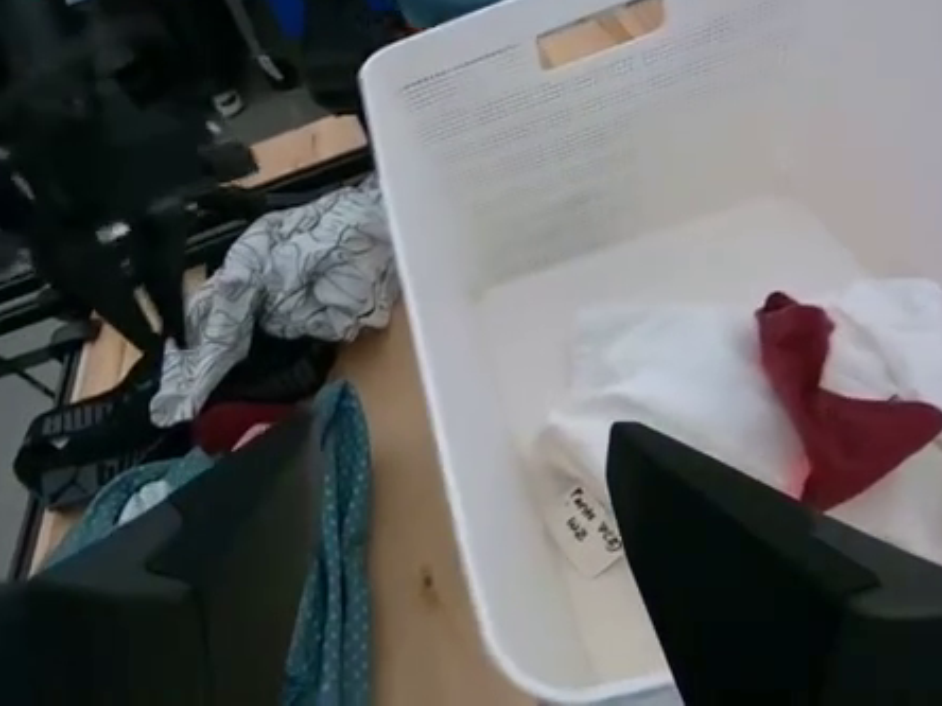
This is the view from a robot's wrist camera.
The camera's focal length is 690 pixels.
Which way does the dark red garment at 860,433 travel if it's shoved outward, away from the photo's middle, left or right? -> Right
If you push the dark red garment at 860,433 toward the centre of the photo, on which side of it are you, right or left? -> Right
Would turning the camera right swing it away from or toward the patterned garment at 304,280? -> Away from
